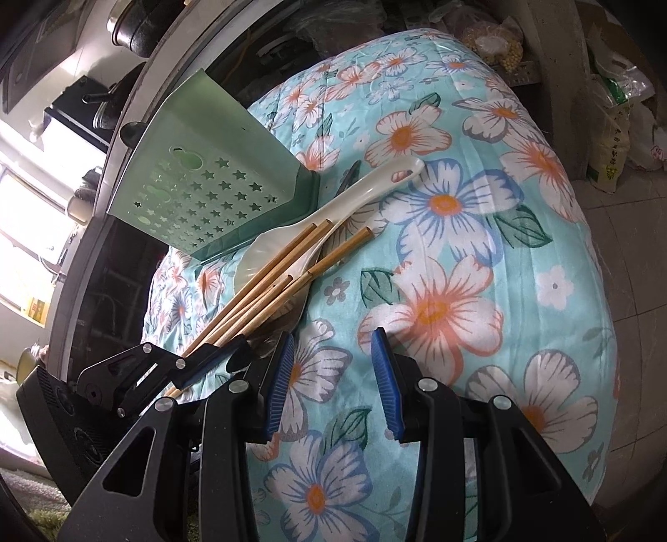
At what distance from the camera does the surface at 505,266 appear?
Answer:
9.5 cm.
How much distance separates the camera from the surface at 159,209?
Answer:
19.7 cm.
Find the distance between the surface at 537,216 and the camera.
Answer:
8.8 cm.
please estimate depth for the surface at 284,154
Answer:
19.3 cm.
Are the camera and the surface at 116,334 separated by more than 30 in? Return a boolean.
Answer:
True
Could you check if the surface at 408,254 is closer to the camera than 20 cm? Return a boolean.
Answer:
True
